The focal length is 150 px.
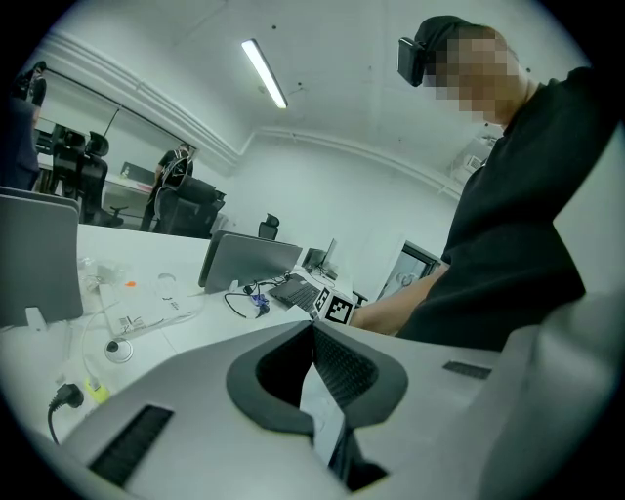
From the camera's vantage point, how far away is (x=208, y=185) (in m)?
1.044

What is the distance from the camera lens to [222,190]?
3237mm

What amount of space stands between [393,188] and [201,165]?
3.936 meters

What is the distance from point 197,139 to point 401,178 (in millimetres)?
4031

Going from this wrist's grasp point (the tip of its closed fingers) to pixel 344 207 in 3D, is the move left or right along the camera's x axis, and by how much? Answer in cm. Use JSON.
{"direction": "right", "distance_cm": 56.5}

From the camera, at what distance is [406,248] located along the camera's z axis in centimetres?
245.4

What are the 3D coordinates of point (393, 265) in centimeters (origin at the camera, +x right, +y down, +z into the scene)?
(134.5, 24.9, 226.4)

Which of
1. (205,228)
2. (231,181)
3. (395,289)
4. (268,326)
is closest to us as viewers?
(268,326)

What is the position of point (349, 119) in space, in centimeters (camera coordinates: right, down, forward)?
(69.3, -244.3, 218.3)

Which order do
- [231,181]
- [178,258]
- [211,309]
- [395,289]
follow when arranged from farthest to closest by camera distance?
[231,181] > [395,289] > [178,258] > [211,309]

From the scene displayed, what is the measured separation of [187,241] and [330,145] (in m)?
2.736

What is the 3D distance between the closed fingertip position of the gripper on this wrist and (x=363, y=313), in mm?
271

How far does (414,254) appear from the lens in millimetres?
2422

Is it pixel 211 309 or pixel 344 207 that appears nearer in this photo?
pixel 211 309

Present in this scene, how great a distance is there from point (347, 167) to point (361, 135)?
2.593 ft

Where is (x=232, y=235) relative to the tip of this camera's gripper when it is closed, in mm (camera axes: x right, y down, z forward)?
(-282, -103, 366)

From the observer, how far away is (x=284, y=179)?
283.3 cm

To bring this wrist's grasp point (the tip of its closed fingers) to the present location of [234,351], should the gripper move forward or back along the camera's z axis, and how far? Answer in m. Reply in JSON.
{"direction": "back", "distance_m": 0.049}

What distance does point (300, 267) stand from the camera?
1.639 metres

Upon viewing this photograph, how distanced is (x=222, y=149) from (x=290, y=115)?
1.669 m

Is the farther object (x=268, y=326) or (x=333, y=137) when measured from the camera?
(x=333, y=137)

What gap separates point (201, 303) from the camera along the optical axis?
0.432m

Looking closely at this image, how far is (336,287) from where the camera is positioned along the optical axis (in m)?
1.533

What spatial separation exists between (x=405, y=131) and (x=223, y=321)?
10.764 feet

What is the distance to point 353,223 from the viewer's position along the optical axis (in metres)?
2.490

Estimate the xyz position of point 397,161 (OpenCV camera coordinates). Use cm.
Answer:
(140.7, -145.3, 200.6)

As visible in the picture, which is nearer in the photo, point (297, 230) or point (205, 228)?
point (205, 228)
